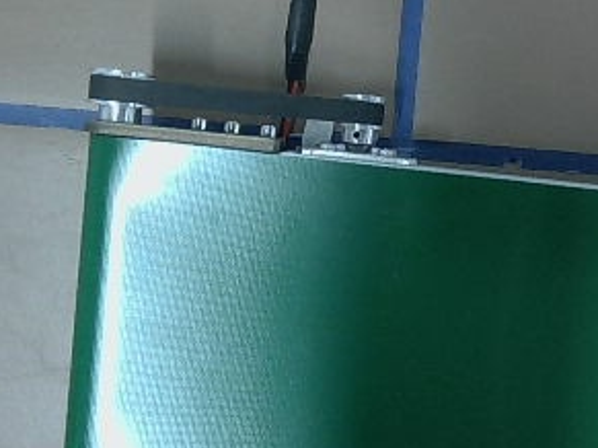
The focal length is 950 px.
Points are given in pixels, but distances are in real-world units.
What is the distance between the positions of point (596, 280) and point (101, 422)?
21.1 centimetres

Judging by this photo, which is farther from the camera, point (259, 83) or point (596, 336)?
point (259, 83)

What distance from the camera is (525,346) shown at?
38.6cm

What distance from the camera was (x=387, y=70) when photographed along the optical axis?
44.7 cm

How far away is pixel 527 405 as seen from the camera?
0.389 metres

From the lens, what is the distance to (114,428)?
1.311 ft

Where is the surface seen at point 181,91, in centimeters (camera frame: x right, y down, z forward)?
(-4.8, -5.4, 39.1)

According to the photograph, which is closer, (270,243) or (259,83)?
(270,243)

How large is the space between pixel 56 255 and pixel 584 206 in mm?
250

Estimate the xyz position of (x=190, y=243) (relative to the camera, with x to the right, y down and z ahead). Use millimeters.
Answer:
(-44, 8, 390)

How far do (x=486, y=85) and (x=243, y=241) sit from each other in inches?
5.67

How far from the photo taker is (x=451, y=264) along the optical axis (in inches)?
15.12

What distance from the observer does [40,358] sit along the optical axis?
47.6 cm

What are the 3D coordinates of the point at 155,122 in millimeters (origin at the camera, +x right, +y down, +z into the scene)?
(-61, -43, 407)

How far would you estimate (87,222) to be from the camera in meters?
0.394

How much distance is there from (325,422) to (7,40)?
0.771ft

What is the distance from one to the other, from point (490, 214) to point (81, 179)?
7.90 inches

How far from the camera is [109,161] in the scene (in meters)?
0.387

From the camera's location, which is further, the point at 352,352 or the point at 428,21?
the point at 428,21

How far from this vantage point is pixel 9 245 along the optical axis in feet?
1.541

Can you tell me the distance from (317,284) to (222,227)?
45mm
